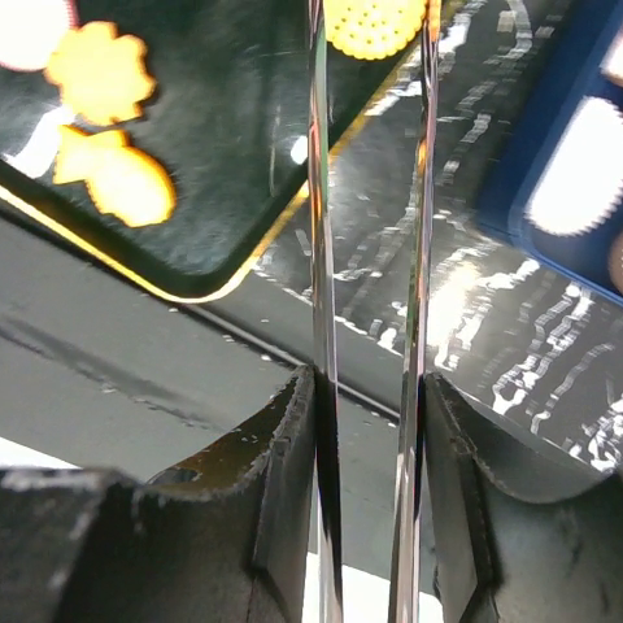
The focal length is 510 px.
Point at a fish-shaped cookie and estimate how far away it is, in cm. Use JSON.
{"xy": [130, 187], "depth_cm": 25.4}
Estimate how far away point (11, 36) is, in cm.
23.0
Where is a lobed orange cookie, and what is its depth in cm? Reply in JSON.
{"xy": [95, 65], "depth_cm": 23.6}
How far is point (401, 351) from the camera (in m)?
0.341
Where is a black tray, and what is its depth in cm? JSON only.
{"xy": [225, 117], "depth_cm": 26.8}
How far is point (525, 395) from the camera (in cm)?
37.5
